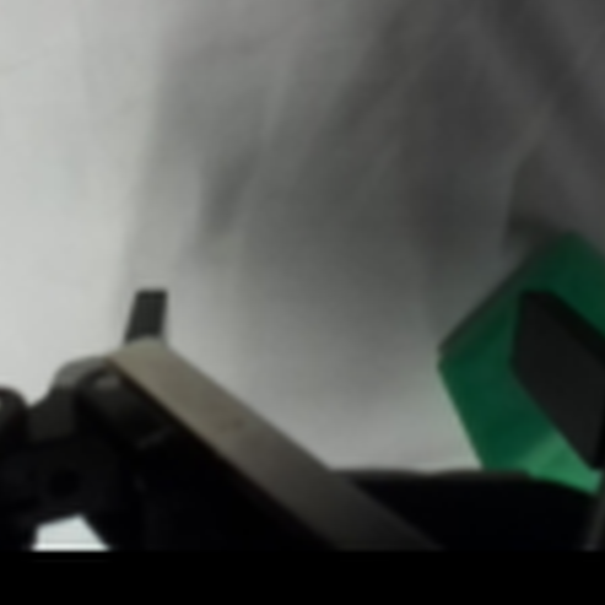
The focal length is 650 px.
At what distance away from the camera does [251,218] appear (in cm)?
20.1

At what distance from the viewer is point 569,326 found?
13.8 cm

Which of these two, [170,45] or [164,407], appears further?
[170,45]

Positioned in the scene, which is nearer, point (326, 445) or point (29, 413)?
point (29, 413)

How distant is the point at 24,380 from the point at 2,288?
34 millimetres

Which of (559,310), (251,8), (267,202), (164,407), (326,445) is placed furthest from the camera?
(326,445)

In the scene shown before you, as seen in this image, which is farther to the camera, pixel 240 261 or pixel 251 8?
pixel 240 261

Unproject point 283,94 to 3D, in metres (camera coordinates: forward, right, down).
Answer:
(0.187, -0.005, -0.061)

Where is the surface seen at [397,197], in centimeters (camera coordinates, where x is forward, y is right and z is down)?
(19.8, 2.8, -3.2)

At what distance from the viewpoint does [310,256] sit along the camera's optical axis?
20.5cm

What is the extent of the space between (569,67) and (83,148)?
5.60 inches

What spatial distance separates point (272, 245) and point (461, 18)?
8.4cm

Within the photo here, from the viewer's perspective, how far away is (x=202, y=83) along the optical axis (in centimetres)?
18.6

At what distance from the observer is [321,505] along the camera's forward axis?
78 mm

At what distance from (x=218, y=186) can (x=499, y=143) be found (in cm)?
8.2

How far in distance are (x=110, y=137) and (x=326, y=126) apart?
2.61 inches

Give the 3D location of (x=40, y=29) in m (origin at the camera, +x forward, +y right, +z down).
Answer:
(0.180, -0.078, -0.082)

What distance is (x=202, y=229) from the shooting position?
0.202 m

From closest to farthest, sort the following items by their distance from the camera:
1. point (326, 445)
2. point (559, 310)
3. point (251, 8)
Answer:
point (559, 310), point (251, 8), point (326, 445)

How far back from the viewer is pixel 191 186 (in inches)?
7.77

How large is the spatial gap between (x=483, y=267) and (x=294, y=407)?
0.246 feet

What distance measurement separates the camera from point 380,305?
8.29 inches

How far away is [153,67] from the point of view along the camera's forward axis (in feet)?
0.604
